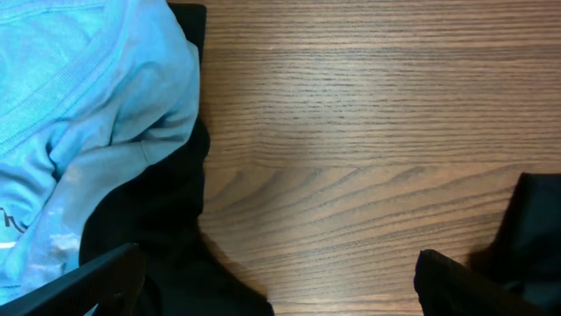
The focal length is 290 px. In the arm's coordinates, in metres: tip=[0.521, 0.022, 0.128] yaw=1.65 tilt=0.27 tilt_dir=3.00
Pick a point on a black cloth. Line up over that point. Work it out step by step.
Black cloth: pixel (507, 293)
Where the gripper would land: (270, 169)
Gap right in the image ≈ 0.050 m
Gap up in the image ≈ 0.010 m (as if seen from straight overhead; perspective puts the point's pixel below the landing spot)
Image right, in the arm's axes = (cos(yaw), sin(yaw)) = (cos(1.65), sin(1.65)) = (-0.079, 0.997)
Image up, in the arm's axes = (-sin(yaw), cos(yaw)) = (-0.997, -0.079)
Move = gap right × image right + gap up × image up = 0.050 × (-0.079, 0.997) + 0.010 × (-0.997, -0.079) = (-0.014, 0.049) m
New position = tip + move = (0.521, 0.022) + (-0.014, 0.049) = (0.507, 0.071) m
Length of the move = √((-0.014)² + 0.049²) = 0.051 m
Lined up before moving (within 0.02 m)? 0.051 ≥ 0.02, so no
